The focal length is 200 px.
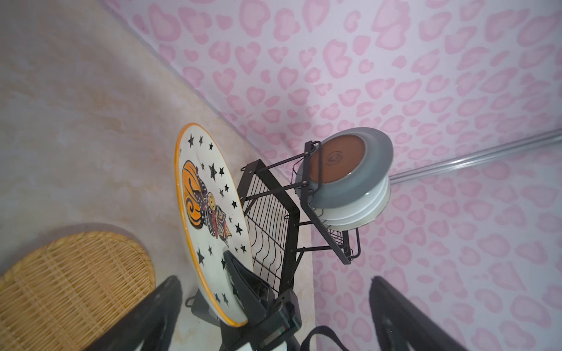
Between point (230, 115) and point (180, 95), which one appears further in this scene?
point (230, 115)

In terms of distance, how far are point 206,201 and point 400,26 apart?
22.30 inches

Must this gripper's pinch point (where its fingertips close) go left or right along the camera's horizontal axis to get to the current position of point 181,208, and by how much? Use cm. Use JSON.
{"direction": "left", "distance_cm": 7.5}

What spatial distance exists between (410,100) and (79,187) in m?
0.819

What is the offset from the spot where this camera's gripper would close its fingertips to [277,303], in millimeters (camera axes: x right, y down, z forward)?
(5, 83, 126)

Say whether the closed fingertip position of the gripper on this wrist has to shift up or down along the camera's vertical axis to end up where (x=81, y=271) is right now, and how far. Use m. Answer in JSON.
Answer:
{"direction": "down", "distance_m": 0.076}

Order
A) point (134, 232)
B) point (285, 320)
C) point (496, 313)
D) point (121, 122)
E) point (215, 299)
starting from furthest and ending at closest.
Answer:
point (496, 313) → point (121, 122) → point (134, 232) → point (285, 320) → point (215, 299)

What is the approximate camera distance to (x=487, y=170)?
729 millimetres

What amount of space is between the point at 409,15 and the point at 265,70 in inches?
13.85

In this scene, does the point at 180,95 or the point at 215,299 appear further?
the point at 180,95

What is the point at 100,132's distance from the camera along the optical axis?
348 mm

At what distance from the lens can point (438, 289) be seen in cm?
66.7

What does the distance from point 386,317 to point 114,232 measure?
398mm

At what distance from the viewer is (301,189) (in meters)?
0.427

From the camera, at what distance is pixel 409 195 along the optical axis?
2.763 ft

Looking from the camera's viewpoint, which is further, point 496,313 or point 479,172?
point 479,172

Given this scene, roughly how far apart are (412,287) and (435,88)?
63.0 cm

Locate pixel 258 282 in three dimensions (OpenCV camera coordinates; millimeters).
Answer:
(-19, 129, 254)

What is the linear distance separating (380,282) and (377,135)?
0.389 m

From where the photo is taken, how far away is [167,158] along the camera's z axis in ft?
1.444

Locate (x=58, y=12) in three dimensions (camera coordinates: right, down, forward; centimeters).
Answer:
(-37.9, -27.0, 34.6)

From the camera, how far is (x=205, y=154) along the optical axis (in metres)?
0.261

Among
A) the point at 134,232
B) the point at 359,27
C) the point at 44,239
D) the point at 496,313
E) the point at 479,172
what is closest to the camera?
the point at 44,239

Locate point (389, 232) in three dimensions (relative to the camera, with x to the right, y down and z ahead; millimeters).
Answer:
(487, 225, 823)

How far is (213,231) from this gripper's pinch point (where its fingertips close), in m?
0.150

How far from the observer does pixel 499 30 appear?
461 millimetres

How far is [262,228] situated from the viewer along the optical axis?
24.26 inches
